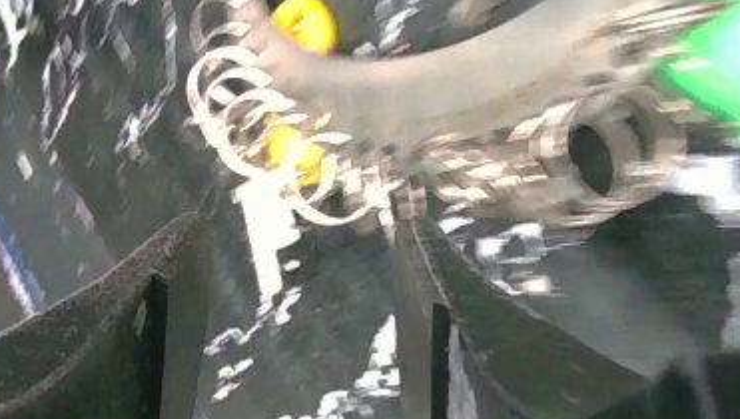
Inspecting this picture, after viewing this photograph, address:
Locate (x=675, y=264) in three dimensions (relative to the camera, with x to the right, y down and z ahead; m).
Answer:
(0.058, 0.010, 0.167)

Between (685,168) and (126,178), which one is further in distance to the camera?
(126,178)

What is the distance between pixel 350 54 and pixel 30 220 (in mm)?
212

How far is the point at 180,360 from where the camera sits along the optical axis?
125mm

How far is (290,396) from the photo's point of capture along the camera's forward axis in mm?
260

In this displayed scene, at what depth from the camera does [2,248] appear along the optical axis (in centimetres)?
38.2

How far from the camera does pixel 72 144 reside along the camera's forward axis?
1.055 feet

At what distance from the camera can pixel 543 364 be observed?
0.269 feet

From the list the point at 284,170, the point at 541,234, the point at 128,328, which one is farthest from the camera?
the point at 284,170

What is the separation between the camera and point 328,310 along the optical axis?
239mm

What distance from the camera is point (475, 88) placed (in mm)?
186

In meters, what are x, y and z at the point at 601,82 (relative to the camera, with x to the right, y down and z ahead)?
(0.045, -0.025, 0.168)

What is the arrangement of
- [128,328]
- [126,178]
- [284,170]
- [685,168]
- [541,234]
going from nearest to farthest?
[128,328] < [685,168] < [541,234] < [284,170] < [126,178]

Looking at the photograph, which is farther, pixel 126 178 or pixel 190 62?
pixel 126 178

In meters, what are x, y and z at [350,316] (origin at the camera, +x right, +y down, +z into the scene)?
(-0.006, 0.028, 0.234)

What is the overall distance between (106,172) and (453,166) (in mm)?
161

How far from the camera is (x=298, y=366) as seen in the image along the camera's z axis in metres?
0.254

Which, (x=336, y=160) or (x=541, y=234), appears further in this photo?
(x=336, y=160)

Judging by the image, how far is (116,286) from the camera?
108 mm

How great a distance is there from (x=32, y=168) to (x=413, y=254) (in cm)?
27.4

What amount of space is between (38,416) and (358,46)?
15.4 centimetres

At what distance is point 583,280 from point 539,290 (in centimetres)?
1.1

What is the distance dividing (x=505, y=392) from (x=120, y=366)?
0.042 metres
